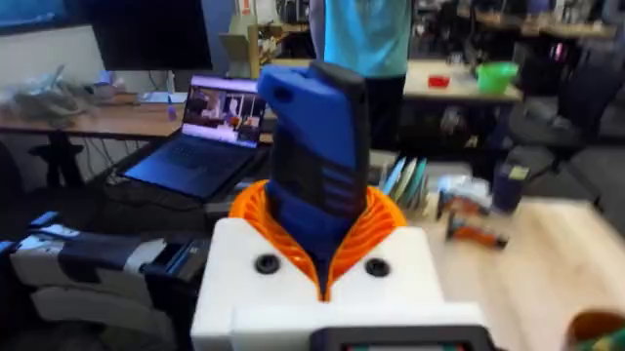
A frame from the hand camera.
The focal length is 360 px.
Operator: What's the camera depth reading for the surface at x=226, y=49?
Robot: 2.30 meters
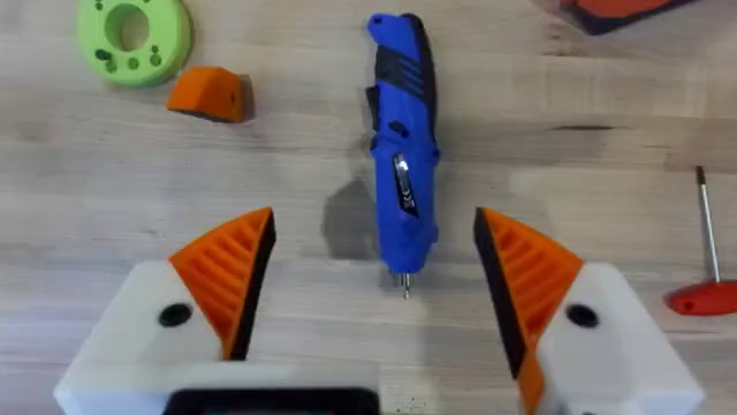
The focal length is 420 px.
Operator: What's the camera depth reading for the surface at x=253, y=349?
Robot: 0.38 meters
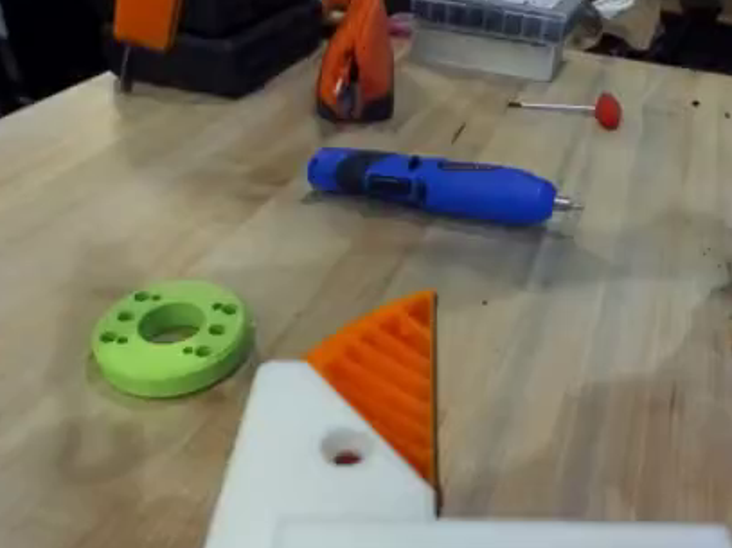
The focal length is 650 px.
Operator: What's the camera depth reading for the surface at x=427, y=394?
Robot: 0.15 meters
